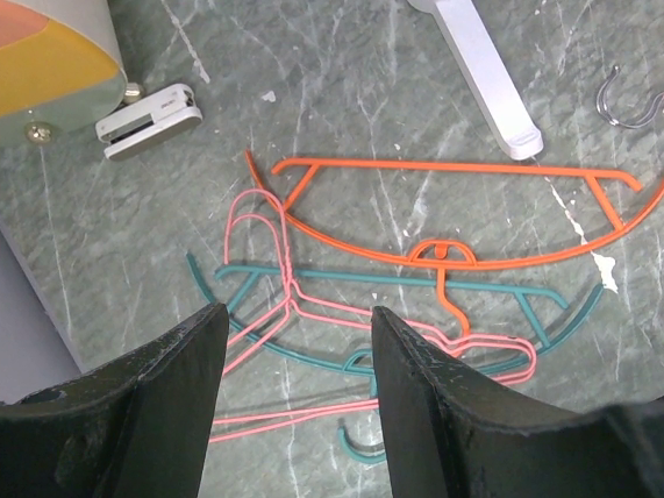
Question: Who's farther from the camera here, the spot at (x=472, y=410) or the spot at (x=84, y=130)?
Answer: the spot at (x=84, y=130)

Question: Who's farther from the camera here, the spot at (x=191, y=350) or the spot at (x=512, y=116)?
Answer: the spot at (x=512, y=116)

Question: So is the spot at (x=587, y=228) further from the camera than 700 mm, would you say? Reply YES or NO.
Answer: NO

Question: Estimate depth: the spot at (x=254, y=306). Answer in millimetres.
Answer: roughly 460 mm

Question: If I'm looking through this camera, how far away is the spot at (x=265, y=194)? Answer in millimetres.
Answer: roughly 422 mm

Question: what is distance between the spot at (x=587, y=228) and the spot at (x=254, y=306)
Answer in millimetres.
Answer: roughly 326 mm

